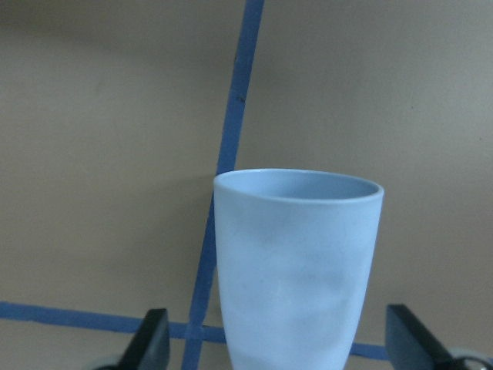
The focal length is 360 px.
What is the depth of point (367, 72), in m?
0.215
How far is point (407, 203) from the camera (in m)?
0.229
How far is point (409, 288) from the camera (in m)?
0.237
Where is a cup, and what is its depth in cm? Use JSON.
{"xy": [296, 229], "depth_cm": 14.9}
